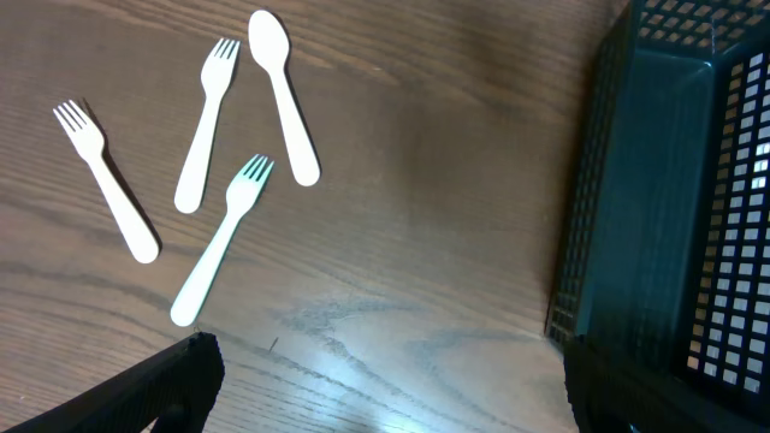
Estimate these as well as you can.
distance camera the white fork at (247, 184)
=> The depth is 330 mm.
Required end-effector translation to the white spoon at (268, 40)?
=> Travel 105 mm left, 62 mm up and 307 mm forward.
How far away is the black basket at (662, 290) from the hand's fingertips?
=> That's about 313 mm.
Say whether the arm needs to shift left or right to align with the white fork at (247, 184).
=> left
